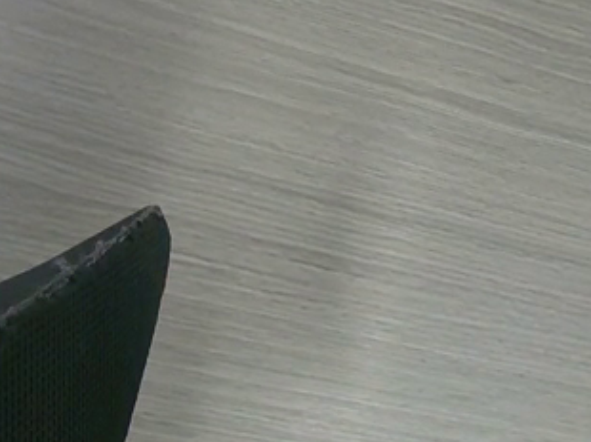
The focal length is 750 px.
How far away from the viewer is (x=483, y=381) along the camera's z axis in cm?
36.4

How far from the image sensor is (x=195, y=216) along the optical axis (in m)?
0.359

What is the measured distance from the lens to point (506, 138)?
0.372 m

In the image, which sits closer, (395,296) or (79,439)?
(79,439)

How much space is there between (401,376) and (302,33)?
17.3 centimetres

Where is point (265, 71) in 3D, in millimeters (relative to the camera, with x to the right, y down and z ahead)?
(-14, -73, 366)

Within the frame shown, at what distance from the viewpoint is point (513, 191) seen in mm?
371

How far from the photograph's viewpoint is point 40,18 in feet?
1.181

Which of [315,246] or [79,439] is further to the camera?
[315,246]

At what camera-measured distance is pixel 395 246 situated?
1.197 feet

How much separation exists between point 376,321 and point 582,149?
14.0 centimetres

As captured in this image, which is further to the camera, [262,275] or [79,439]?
[262,275]

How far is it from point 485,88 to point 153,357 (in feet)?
0.671

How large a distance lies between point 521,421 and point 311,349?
0.109 meters

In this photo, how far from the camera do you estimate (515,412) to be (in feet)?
1.196

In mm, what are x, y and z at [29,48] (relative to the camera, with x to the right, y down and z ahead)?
(-121, -80, 359)

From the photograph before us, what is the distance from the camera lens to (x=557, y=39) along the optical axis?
1.241 ft

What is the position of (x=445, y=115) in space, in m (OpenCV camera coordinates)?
(0.076, -0.053, 0.371)

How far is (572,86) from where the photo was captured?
377 millimetres

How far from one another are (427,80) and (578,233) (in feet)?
0.363
